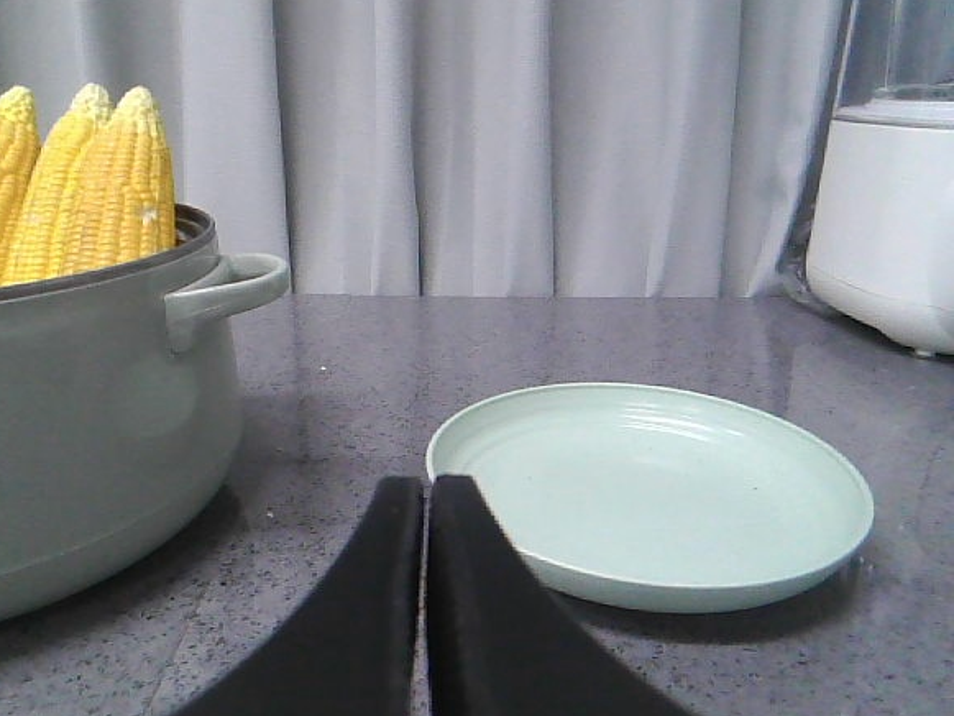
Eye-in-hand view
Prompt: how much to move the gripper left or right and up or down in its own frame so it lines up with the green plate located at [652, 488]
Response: right by 11.4 cm / down by 14.7 cm

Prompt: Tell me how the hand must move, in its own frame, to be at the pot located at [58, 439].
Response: left by 12.8 cm / down by 6.6 cm / forward by 15.5 cm

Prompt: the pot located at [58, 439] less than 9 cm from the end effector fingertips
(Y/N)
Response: N

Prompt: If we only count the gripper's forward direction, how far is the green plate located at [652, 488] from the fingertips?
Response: 25.0 cm

